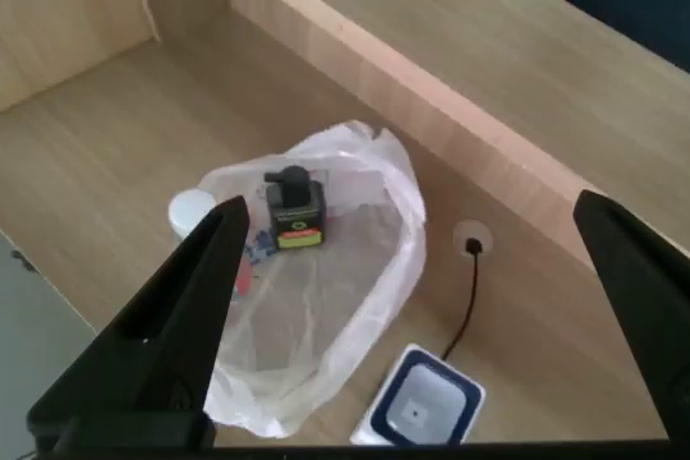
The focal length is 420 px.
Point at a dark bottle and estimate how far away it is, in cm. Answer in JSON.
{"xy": [297, 212], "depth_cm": 44.3}
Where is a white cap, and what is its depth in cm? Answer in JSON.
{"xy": [189, 210], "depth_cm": 33.0}
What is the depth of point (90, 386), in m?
0.066
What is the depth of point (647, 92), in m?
0.372
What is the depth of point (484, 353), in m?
0.504
